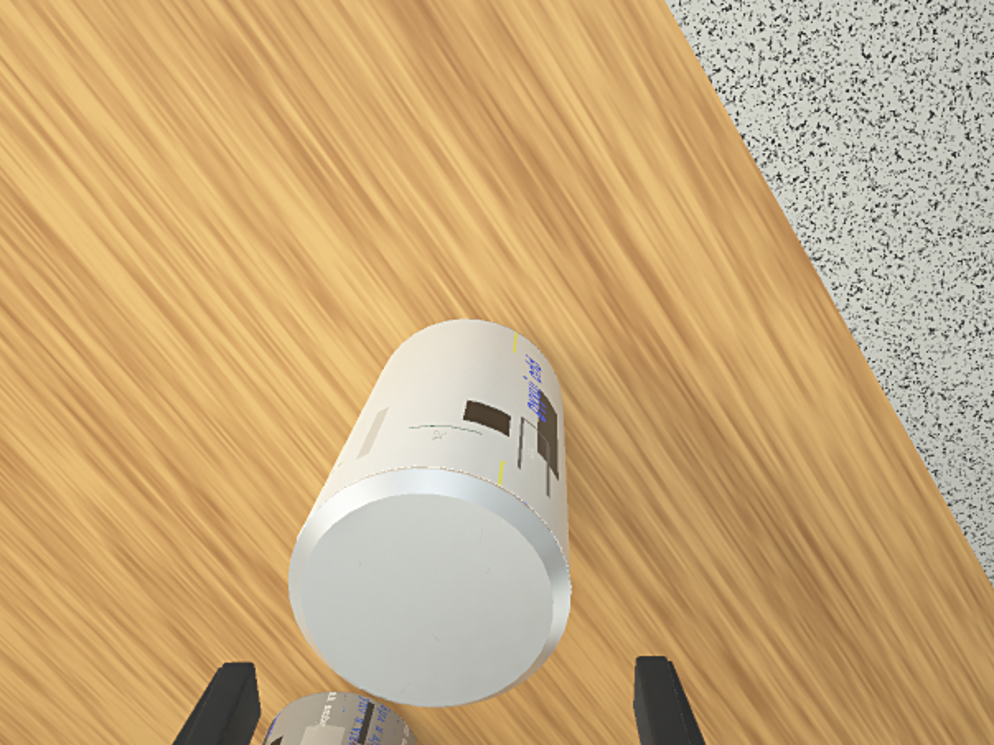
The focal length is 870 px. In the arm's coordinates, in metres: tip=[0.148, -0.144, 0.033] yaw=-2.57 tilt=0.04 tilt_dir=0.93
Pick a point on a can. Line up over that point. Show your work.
Can: pixel (442, 524)
Going straight down, the gripper lands at: (463, 581)
Gap right in the picture ≈ -0.004 m
Gap up in the picture ≈ 0.014 m
Picture right, in the arm's axes = (cos(yaw), sin(yaw)) = (cos(-2.57), sin(-2.57)) = (-0.841, -0.541)
Picture up, in the arm's axes = (-sin(yaw), cos(yaw)) = (0.541, -0.841)
Move = gap right × picture right + gap up × picture up = -0.004 × (-0.841, -0.541) + 0.014 × (0.541, -0.841) = (0.011, -0.010) m
Target = tip + move = (0.148, -0.144) + (0.011, -0.010) = (0.159, -0.154) m
Length of the move = √(0.011² + (-0.010)²) = 0.015 m
Lined up before the move (within 0.02 m)? 0.015 < 0.02, so yes
